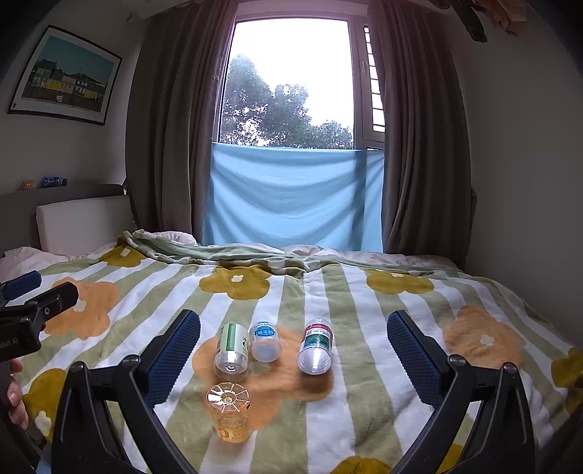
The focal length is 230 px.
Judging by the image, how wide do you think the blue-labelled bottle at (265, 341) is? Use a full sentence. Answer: The breadth of the blue-labelled bottle at (265, 341) is about 5.5 cm.
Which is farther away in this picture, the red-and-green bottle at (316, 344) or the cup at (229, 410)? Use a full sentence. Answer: Ranking the red-and-green bottle at (316, 344) and the cup at (229, 410) by depth, the farther comes out as the red-and-green bottle.
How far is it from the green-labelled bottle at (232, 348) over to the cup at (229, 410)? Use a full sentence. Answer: Between the green-labelled bottle at (232, 348) and the cup at (229, 410), the distance is 14.7 cm.
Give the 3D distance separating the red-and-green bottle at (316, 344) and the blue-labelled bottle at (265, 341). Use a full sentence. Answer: The blue-labelled bottle at (265, 341) lies at a distance from the red-and-green bottle at (316, 344) of about 9.8 cm.
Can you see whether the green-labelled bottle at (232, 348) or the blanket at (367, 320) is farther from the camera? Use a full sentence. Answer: Of the green-labelled bottle at (232, 348) and the blanket at (367, 320), the one sitting further away is the blanket.
